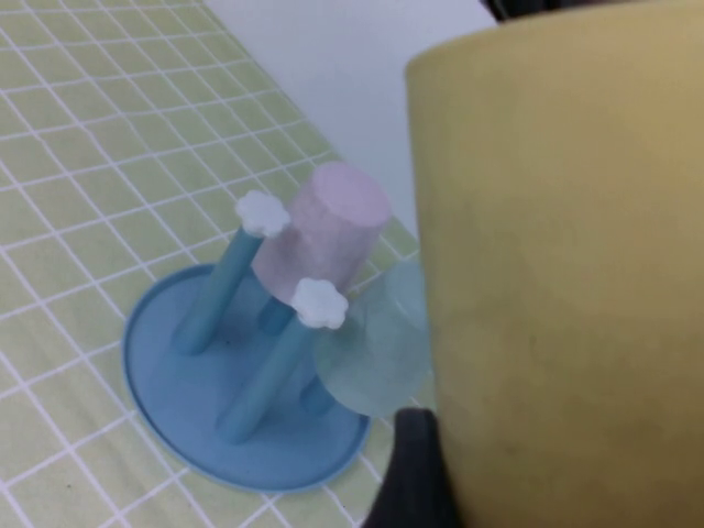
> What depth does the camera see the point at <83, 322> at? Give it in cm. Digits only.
44.7
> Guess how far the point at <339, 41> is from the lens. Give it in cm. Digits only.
68.9
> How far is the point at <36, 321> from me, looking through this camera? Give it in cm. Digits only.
43.3
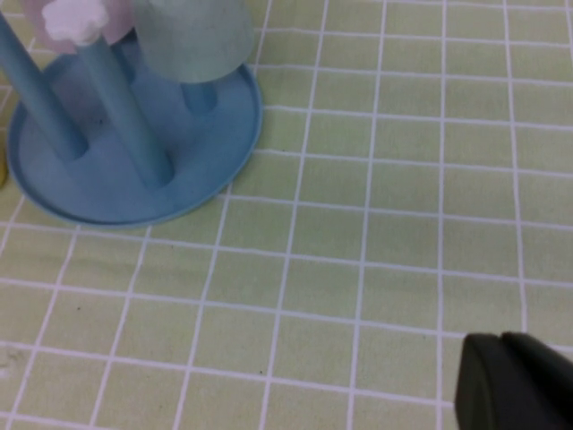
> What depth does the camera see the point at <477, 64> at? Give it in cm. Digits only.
43.0
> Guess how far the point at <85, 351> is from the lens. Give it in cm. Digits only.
33.5
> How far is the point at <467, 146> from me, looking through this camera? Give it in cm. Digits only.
39.4
